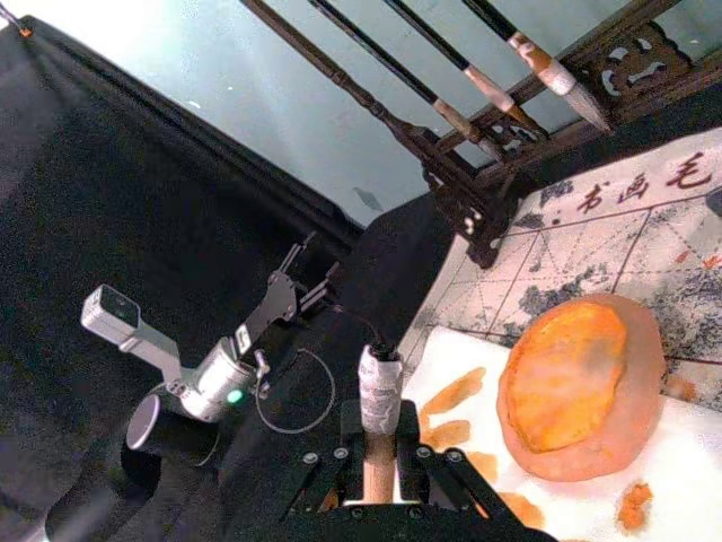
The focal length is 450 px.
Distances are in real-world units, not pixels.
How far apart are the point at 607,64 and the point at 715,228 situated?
103 mm

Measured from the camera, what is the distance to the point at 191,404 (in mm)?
463

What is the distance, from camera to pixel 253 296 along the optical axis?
970 mm

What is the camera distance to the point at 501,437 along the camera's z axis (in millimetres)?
270

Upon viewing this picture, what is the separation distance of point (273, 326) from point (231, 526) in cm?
35.1

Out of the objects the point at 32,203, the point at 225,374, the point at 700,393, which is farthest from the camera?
the point at 32,203

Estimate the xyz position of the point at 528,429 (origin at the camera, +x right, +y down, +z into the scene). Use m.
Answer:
(0.091, 0.084, 0.236)

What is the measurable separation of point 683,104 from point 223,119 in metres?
0.814

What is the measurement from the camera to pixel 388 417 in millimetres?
150

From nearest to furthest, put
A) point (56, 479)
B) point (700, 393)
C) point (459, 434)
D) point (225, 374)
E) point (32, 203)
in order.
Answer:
point (700, 393)
point (459, 434)
point (225, 374)
point (56, 479)
point (32, 203)

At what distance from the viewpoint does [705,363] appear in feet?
0.629

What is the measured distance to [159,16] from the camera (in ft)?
2.257

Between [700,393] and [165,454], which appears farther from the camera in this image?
[165,454]

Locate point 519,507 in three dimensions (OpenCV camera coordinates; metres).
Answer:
(0.084, 0.123, 0.229)

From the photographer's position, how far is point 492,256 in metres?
0.403

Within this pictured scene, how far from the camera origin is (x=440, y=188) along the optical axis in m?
0.397

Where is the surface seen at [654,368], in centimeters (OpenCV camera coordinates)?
(13.6, 4.4, 20.1)

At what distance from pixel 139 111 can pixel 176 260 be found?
33.2 cm

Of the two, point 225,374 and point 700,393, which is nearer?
point 700,393

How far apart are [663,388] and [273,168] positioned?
900 millimetres

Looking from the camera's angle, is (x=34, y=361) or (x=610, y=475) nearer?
(x=610, y=475)

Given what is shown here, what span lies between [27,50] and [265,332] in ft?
3.052

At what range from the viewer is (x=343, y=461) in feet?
0.471
